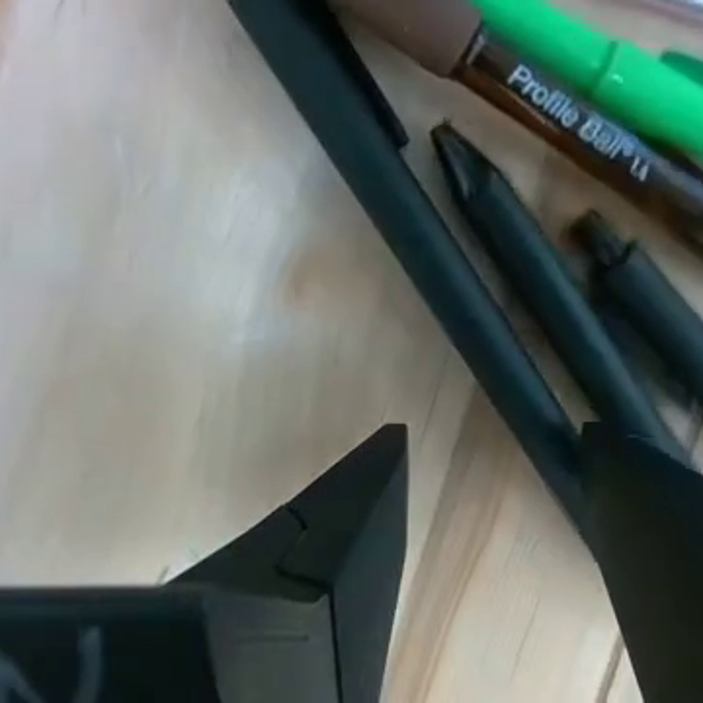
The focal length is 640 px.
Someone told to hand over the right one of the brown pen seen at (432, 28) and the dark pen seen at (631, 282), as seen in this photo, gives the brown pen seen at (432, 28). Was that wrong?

Yes

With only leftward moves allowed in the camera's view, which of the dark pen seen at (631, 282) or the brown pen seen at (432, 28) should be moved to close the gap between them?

The dark pen

